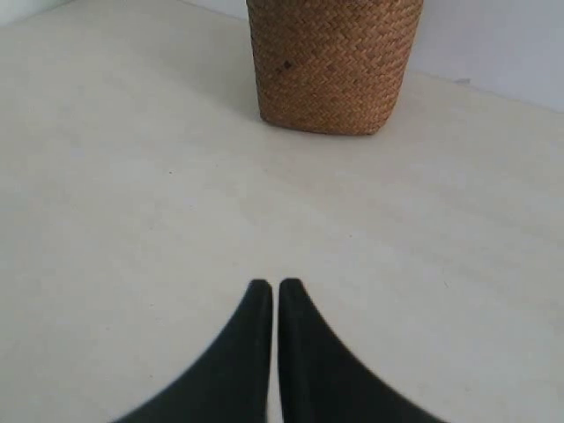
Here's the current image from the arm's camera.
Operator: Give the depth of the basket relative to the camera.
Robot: 49.9cm
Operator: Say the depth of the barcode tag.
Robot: not in this picture
